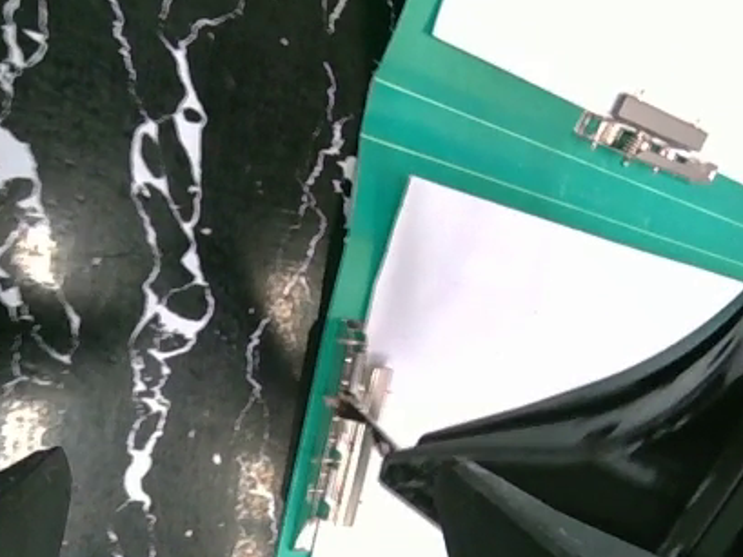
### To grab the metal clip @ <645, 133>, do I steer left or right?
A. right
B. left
A

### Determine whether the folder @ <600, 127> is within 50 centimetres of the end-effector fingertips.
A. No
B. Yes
B

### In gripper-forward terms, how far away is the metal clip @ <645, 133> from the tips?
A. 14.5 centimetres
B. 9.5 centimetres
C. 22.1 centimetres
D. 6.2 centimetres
C

